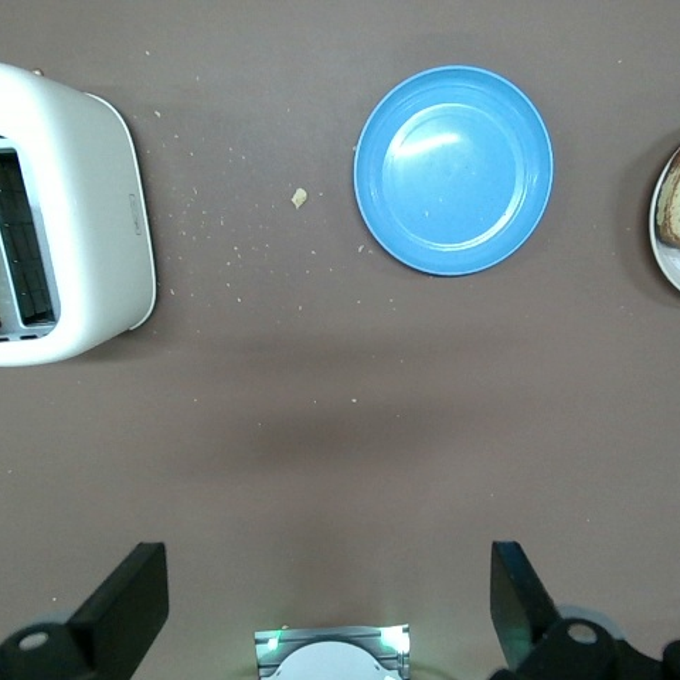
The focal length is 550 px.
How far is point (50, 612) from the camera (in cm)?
66.8
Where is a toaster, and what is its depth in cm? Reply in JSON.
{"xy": [41, 149], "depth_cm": 39.1}
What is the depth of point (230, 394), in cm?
61.0
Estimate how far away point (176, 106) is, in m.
0.535
